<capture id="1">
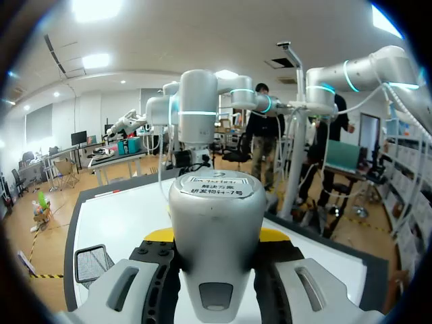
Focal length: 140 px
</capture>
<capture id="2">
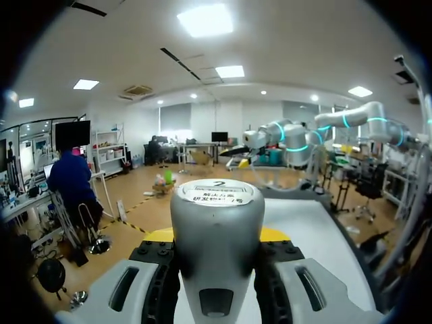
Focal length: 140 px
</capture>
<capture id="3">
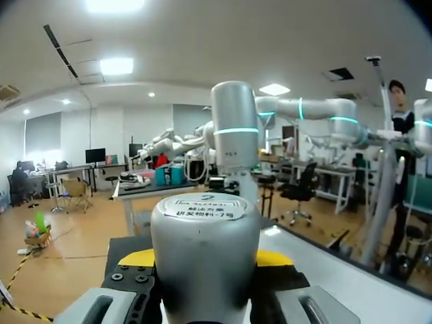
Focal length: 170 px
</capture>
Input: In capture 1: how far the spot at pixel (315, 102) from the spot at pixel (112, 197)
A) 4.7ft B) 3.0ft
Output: B) 3.0ft
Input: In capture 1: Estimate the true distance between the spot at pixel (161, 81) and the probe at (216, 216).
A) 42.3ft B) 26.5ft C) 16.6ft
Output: C) 16.6ft
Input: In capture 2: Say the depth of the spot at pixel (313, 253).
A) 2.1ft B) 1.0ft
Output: B) 1.0ft
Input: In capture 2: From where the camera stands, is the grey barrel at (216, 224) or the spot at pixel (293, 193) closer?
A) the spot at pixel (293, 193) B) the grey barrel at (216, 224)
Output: B) the grey barrel at (216, 224)
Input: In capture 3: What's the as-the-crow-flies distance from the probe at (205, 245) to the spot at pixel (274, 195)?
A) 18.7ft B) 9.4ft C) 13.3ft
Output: C) 13.3ft
